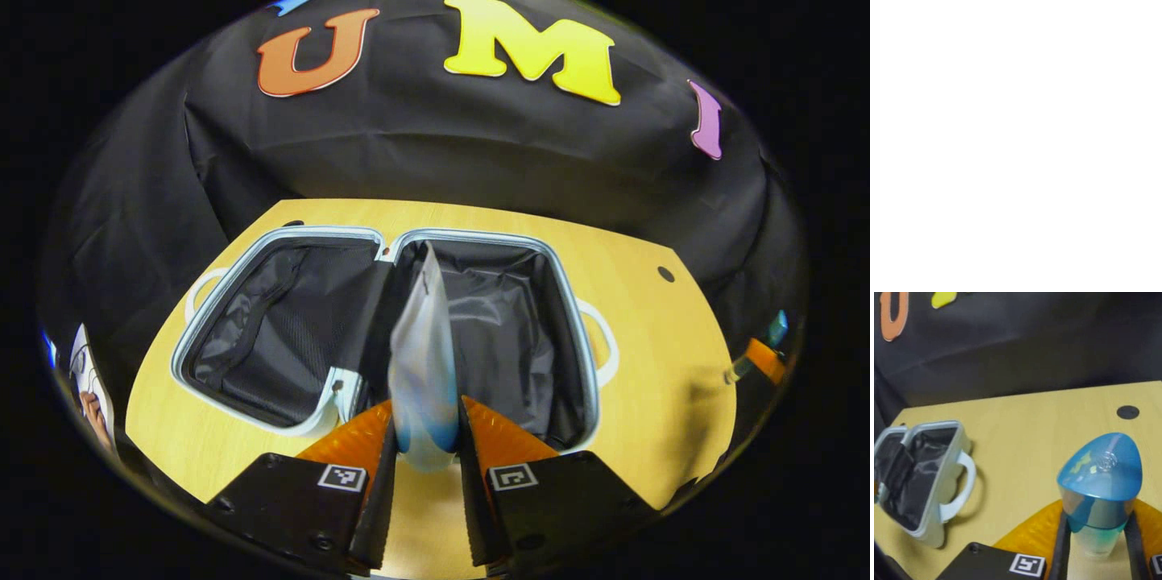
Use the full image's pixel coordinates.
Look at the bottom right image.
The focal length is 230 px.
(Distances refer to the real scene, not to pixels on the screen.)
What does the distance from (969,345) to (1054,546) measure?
0.700m

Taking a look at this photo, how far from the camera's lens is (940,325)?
25.16 inches

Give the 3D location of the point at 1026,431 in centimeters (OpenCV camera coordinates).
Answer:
(2.0, -1.2, 55.6)

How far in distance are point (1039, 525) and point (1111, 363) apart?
622 mm

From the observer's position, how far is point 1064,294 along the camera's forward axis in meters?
0.487

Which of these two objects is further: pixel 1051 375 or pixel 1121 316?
pixel 1051 375

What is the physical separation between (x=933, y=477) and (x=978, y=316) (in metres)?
0.503

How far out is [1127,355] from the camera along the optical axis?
0.569 meters

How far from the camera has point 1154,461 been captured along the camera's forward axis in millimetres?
375

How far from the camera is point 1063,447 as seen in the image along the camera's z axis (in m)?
0.477

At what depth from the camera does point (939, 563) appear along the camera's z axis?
1.079 ft

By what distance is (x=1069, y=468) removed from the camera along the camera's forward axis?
0.102 metres

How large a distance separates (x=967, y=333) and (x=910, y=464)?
0.450m

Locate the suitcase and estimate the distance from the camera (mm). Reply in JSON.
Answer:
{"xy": [951, 485], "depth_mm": 437}

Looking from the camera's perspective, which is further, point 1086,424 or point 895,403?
point 895,403

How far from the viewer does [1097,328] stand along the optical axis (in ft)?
1.759

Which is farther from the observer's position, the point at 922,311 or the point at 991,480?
the point at 922,311

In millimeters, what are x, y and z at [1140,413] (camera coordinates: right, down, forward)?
(292, -60, 494)

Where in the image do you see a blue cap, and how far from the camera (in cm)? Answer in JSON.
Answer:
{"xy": [1101, 478], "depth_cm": 8.9}
